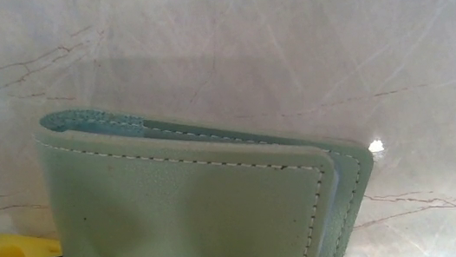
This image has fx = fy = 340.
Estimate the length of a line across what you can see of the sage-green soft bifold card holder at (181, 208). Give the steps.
Actual size ≈ 8.0 cm
Opposite edges: (52, 206), (346, 242)
Size in the image = √((346 − 52)² + (242 − 206)²) = 296 px
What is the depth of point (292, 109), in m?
0.082
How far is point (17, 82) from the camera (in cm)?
8.8
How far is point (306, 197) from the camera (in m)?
0.072
